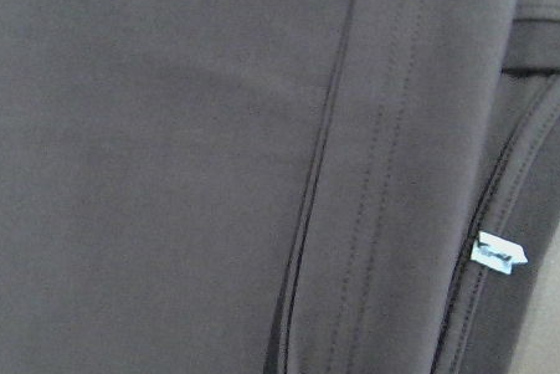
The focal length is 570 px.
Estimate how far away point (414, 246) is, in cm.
17.0
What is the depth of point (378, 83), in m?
0.181
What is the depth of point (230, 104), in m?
0.184
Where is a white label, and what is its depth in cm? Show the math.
Pixel: (496, 252)
Opposite edges: (473, 244), (521, 263)
Size in pixels = √((521 − 473)² + (263 − 244)²) = 52 px
Physical size ≈ 1.5 cm
Distance = focal length × physical size ÷ size in pixels = 570 × 1.5 ÷ 52 = 16.4 cm
